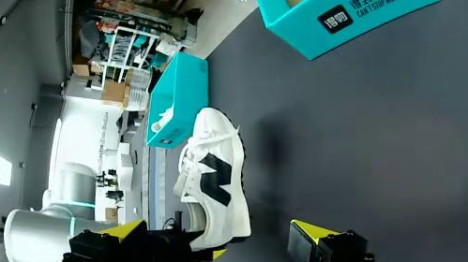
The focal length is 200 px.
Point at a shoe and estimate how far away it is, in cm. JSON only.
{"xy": [211, 160], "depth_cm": 36.4}
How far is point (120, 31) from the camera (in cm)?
268.4
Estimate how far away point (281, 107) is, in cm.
43.0
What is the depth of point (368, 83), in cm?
25.7
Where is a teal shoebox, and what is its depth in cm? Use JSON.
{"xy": [182, 87], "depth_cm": 66.7}
